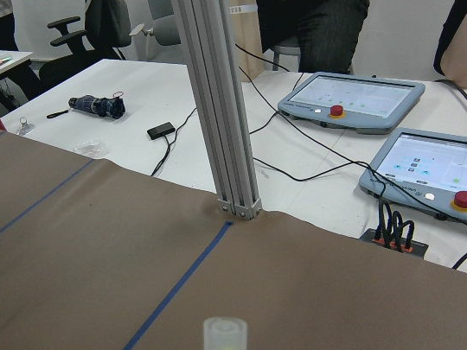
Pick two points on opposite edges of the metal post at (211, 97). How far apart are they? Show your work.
Actual span: about 6.6 cm
Endpoints: (194, 100), (241, 92)
Span in pixels = sqrt((241 - 194)^2 + (100 - 92)^2) = 48 px
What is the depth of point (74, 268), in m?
0.64
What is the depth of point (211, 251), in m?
0.60
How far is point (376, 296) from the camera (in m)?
0.48
